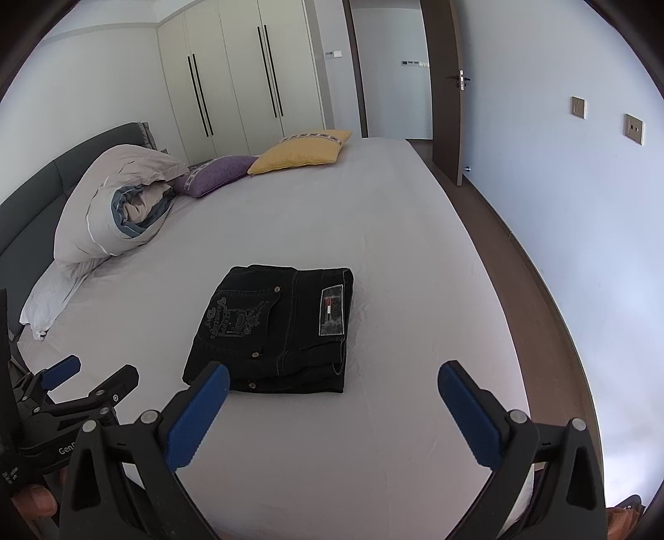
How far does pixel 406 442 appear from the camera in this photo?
0.857 feet

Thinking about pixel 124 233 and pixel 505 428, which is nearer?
pixel 505 428

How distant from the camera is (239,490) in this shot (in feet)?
0.74

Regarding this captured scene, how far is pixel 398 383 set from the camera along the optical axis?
0.32 meters

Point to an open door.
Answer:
(448, 92)

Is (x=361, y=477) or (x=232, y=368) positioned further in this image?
(x=232, y=368)

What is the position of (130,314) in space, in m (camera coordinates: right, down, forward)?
(-0.506, 0.078, 0.496)

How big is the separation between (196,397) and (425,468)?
27.9 centimetres

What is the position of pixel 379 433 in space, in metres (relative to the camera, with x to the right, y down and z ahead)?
(0.057, 0.185, 0.274)

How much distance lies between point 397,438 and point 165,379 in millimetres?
380

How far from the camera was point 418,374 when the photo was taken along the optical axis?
0.33 m

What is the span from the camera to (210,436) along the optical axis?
0.28 metres

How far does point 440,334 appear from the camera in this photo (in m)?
0.37

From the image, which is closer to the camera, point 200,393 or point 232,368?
point 200,393

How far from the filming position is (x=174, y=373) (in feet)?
1.20

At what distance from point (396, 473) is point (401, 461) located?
0.053ft

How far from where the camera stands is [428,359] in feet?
1.11

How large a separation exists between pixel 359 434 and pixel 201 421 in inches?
9.67
